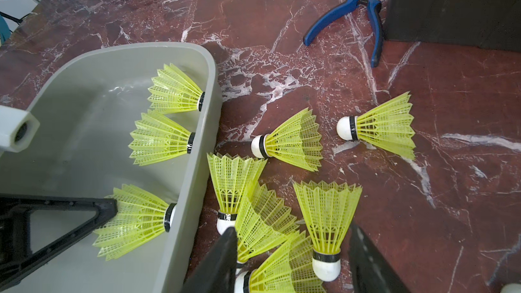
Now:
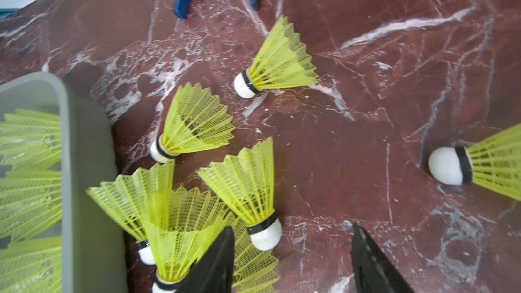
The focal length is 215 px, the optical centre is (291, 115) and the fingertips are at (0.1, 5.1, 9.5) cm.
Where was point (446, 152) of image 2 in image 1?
out of view
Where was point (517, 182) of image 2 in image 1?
out of view
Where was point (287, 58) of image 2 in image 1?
[403, 131]
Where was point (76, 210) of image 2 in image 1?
[196, 168]
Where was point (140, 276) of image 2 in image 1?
[203, 238]
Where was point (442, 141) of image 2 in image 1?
[520, 275]
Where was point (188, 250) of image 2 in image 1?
[257, 241]
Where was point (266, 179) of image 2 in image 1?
[346, 220]
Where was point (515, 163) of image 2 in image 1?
out of view
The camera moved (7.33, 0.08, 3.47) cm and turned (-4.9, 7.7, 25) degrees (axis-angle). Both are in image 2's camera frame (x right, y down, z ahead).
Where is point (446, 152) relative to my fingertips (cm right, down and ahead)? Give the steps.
In image 1: out of view, so can't triangulate
Estimated depth ~ 16.0 cm
Right of the camera ~ 11.5 cm
Down from the camera ~ 2.6 cm
From the fingertips = (right, down, depth) - fingertips = (11.5, 2.6, 16.0) - (0.1, 5.1, 9.5) = (11.4, -2.5, 6.5) cm
Would the fingertips close on that exact spot? no
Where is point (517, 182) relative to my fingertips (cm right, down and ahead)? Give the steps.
In image 1: out of view, so can't triangulate
Estimated depth ~ 13.0 cm
Right of the camera ~ 13.7 cm
Down from the camera ~ 3.8 cm
From the fingertips = (right, down, depth) - fingertips = (13.7, 3.8, 13.0) - (0.1, 5.1, 9.5) = (13.6, -1.3, 3.5) cm
Would the fingertips close on that exact spot? no
